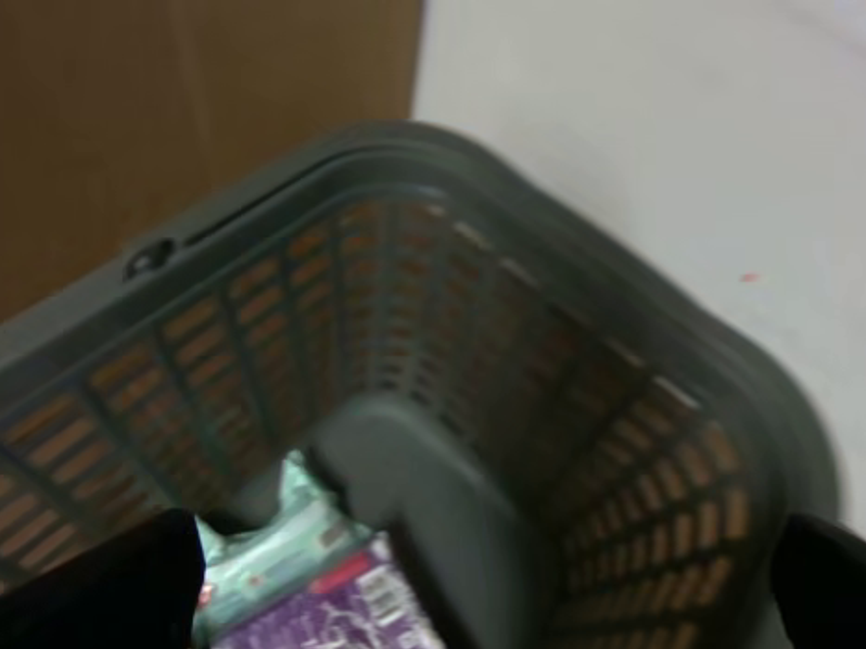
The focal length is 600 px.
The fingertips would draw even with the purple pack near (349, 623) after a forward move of 17.8 cm.
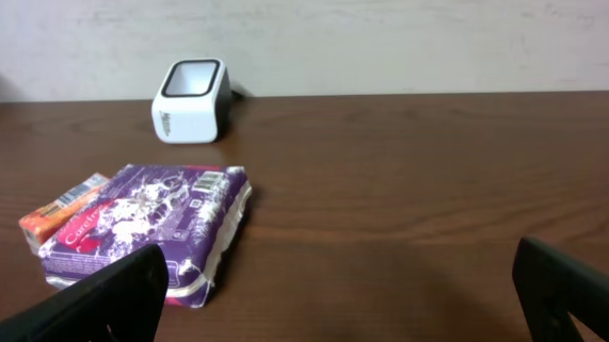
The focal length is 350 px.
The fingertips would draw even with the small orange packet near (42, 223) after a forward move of 15.9 cm.
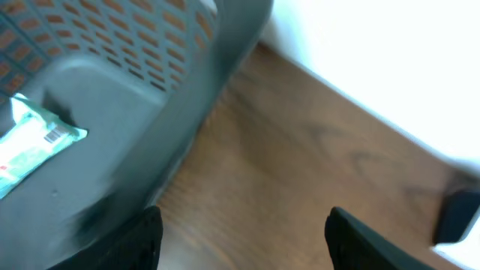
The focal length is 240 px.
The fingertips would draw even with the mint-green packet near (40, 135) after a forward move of 18.8 cm.
